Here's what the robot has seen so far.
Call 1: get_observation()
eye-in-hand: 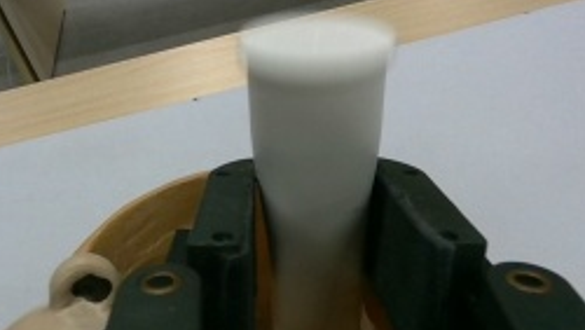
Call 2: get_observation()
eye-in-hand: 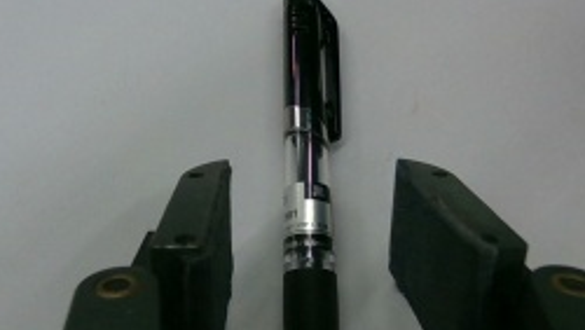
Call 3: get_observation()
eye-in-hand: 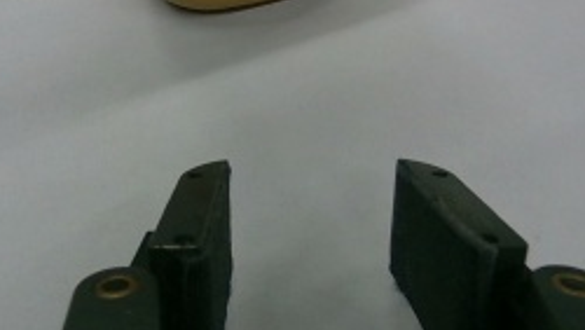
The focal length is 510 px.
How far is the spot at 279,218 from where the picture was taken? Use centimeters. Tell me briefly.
The spot at 279,218 appears at a camera distance of 13.2cm.

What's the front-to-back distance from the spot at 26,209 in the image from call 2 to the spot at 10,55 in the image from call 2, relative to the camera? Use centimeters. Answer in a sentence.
How much farther the spot at 10,55 in the image from call 2 is than the spot at 26,209 in the image from call 2 from the camera: 2.6cm.

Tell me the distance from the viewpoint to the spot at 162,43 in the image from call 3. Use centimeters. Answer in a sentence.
In camera coordinates, the spot at 162,43 in the image from call 3 has a depth of 16.7cm.

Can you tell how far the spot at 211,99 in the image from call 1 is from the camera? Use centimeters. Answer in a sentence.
The camera is separated from the spot at 211,99 in the image from call 1 by 27.8cm.

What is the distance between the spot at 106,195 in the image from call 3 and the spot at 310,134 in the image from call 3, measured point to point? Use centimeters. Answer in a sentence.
The real-world distance between the spot at 106,195 in the image from call 3 and the spot at 310,134 in the image from call 3 is approximately 5.9cm.

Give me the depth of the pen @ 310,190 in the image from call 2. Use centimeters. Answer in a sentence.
The range from the camera to the pen @ 310,190 in the image from call 2 is 12.3cm.

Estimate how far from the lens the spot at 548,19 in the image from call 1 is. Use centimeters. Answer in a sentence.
Seen from the camera, the spot at 548,19 in the image from call 1 lies at a depth of 29.9cm.

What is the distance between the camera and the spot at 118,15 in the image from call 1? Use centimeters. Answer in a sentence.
The distance from the camera to the spot at 118,15 in the image from call 1 is 184.2cm.

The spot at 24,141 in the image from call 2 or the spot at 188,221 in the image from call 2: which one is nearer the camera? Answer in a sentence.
Between the spot at 24,141 in the image from call 2 and the spot at 188,221 in the image from call 2, the one closer to the camera is the spot at 188,221 in the image from call 2.

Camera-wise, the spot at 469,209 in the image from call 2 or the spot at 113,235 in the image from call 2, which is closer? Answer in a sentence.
When the spot at 469,209 in the image from call 2 and the spot at 113,235 in the image from call 2 are compared by distance to the camera, the closer is the spot at 469,209 in the image from call 2.

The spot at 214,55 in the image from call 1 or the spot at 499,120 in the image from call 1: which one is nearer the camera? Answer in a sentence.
Looking at the spot at 214,55 in the image from call 1 and the spot at 499,120 in the image from call 1, what sits nearer the lens is the spot at 499,120 in the image from call 1.

